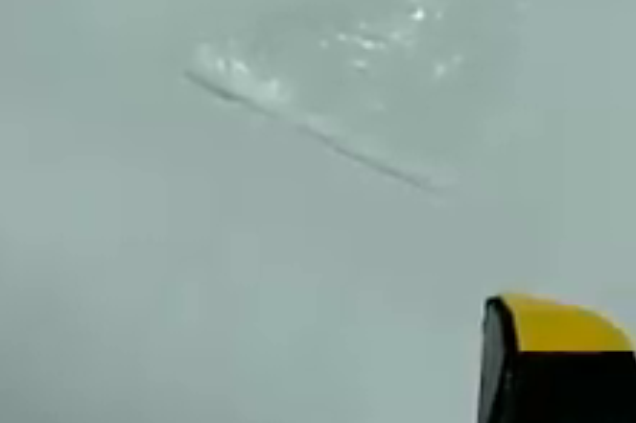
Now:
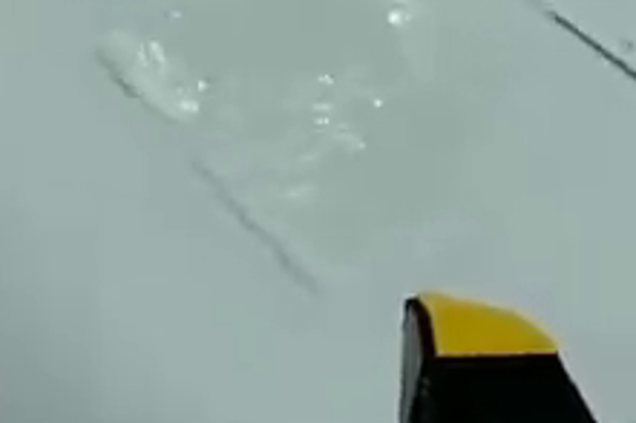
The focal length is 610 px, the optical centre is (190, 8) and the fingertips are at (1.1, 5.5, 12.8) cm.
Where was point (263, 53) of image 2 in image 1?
[316, 38]
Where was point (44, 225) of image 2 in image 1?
[207, 216]
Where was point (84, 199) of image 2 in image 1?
[230, 187]
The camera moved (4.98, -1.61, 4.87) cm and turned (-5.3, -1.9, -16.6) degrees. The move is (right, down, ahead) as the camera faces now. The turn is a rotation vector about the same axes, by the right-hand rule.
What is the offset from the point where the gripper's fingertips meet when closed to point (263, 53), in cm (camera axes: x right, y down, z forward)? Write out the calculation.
In image 1: (316, 38)
Lens distortion: small
With the camera's turn undone = (316, 38) rotated by (5.3, 1.9, 16.6) degrees = (331, 20)
Parallax in x = 331 - 263 = 68 px
Pixels from centre = 331 - 190 = 141 px
Depth = (focal length * move right - pixels from centre * move ahead) / parallax = (610 * 4.98 - 141 * 4.87) / 68 = (3037.8 - 686.67) / 68 = 2351.13 / 68 = 34.6 cm
Right of the camera = (x - centre x) * depth / focal length = (263 - 190) * 34.6 / 610 = 4.1 cm
Down from the camera = (y - centre y) * depth / focal length = (53 - 8) * 34.6 / 610 = 2.6 cm
Offset = (right, down, depth) - fingertips = (4.1, 2.6, 34.6) - (1.1, 5.5, 12.8) = (3.0, -2.9, 21.8) cm
If I closed now, would that point be between the fingertips? no
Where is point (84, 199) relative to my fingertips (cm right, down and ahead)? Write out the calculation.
In image 1: (230, 187)
Lens distortion: small
With the camera's turn undone = (230, 187) rotated by (5.3, 1.9, 16.6) degrees = (205, 135)
Parallax in x = 205 - 84 = 121 px
Pixels from centre = 205 - 190 = 15 px
Depth = (focal length * move right - pixels from centre * move ahead) / parallax = (610 * 4.98 - 15 * 4.87) / 121 = (3037.8 - 73.05) / 121 = 2964.75 / 121 = 24.5 cm
Right of the camera: about -4.5 cm
Down from the camera: about 8.1 cm
Offset = (right, down, depth) - fingertips = (-4.5, 8.1, 24.5) - (1.1, 5.5, 12.8) = (-5.6, 2.6, 11.7) cm
If I closed now, would that point be between the fingertips? no
